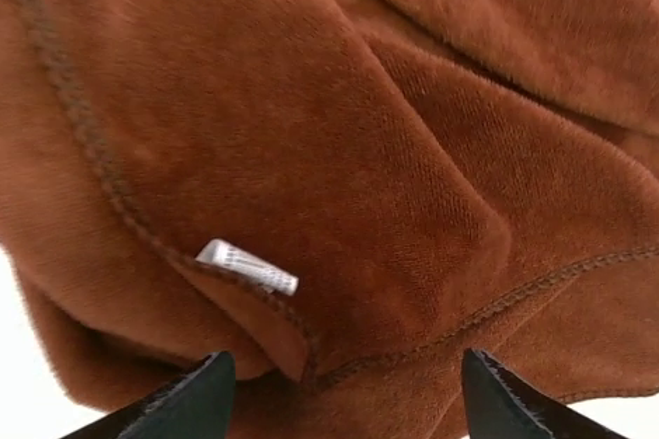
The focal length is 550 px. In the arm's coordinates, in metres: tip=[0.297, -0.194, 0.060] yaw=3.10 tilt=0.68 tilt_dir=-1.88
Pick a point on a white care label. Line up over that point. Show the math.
White care label: at (219, 254)
Where the gripper would land: (332, 324)
Gap right in the image ≈ -0.033 m
Gap up in the image ≈ 0.027 m
Image right, in the arm's axes = (cos(yaw), sin(yaw)) = (cos(3.10), sin(3.10)) = (-0.999, 0.042)
Image up, in the arm's axes = (-sin(yaw), cos(yaw)) = (-0.042, -0.999)
Move = gap right × image right + gap up × image up = -0.033 × (-0.999, 0.042) + 0.027 × (-0.042, -0.999) = (0.032, -0.028) m
New position = tip + move = (0.297, -0.194) + (0.032, -0.028) = (0.329, -0.222) m
Length of the move = √(0.032² + (-0.028)²) = 0.043 m
Lined up before the move (within 0.02 m)? 0.043 ≥ 0.02, so no
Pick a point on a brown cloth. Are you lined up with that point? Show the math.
Brown cloth: at (446, 122)
Where the gripper would land: (332, 324)
Gap right in the image ≈ 0.034 m
Gap up in the image ≈ 0.064 m
Image right, in the arm's axes = (cos(yaw), sin(yaw)) = (cos(3.10), sin(3.10)) = (-0.999, 0.042)
Image up, in the arm's axes = (-sin(yaw), cos(yaw)) = (-0.042, -0.999)
Move = gap right × image right + gap up × image up = 0.034 × (-0.999, 0.042) + 0.064 × (-0.042, -0.999) = (-0.037, -0.063) m
New position = tip + move = (0.297, -0.194) + (-0.037, -0.063) = (0.260, -0.257) m
Length of the move = √((-0.037)² + (-0.063)²) = 0.073 m
Lined up (within 0.02 m)? 0.073 ≥ 0.02, so no
